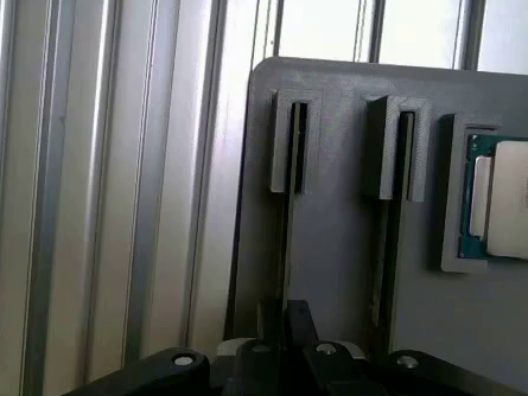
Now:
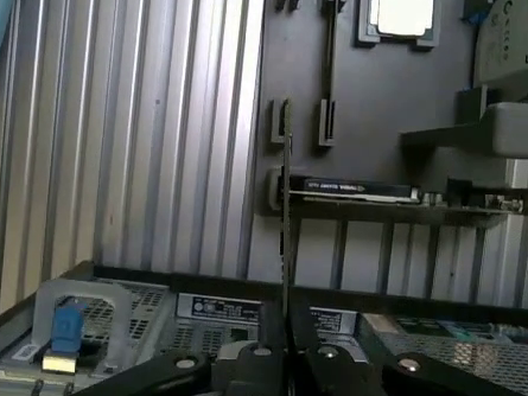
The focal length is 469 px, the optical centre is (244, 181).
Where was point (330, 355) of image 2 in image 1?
on the gripper
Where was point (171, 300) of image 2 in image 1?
out of view
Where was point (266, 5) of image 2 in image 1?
[244, 179]
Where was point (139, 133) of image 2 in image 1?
out of view
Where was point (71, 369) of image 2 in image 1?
out of view
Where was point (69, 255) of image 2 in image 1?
out of view
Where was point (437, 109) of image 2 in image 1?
out of view
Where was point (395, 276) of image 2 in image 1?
out of view
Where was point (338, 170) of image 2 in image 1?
out of view
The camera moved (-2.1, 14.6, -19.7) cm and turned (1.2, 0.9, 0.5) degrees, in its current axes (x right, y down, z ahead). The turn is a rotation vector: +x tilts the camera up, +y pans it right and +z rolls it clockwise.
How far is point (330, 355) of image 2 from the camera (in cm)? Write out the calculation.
In image 1: it moves with the camera, so can't triangulate
Depth ≈ 10.6 cm
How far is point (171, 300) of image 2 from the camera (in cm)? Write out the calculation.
In image 1: out of view, so can't triangulate
Depth ≈ 35.3 cm
